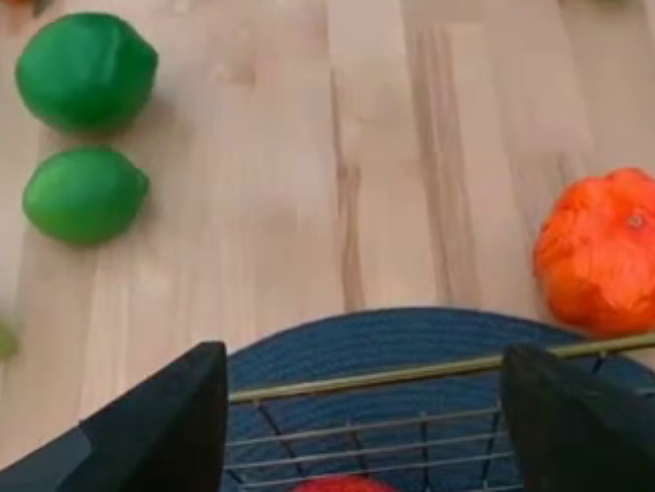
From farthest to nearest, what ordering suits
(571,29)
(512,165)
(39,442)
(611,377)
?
1. (571,29)
2. (512,165)
3. (39,442)
4. (611,377)

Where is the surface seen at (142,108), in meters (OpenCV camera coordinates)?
(-0.111, -0.082, 0.390)

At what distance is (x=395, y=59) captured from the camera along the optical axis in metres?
0.406

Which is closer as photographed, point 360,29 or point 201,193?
point 201,193

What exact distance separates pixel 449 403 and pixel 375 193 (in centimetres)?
12.2

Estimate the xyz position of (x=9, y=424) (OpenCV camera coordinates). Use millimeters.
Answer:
(-169, 94, 336)

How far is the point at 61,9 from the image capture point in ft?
1.529

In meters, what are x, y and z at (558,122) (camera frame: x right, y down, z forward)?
(0.129, -0.069, 0.372)

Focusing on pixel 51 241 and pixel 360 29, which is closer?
pixel 51 241

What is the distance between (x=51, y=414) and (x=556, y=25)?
364mm

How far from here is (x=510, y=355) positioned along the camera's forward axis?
10.5 cm

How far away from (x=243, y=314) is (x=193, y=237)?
2.25 inches

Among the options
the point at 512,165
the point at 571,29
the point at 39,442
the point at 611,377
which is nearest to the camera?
the point at 611,377

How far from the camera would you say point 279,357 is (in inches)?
13.07

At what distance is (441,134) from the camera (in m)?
0.378

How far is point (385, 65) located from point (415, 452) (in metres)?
0.230

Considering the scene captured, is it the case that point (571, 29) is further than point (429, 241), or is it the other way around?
point (571, 29)

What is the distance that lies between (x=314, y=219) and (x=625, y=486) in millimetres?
298

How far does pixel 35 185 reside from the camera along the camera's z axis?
0.349m

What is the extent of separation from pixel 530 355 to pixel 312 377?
0.234 m

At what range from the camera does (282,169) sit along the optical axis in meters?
0.382

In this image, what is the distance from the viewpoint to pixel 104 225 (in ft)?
1.157

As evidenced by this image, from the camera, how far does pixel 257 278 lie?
1.160 ft
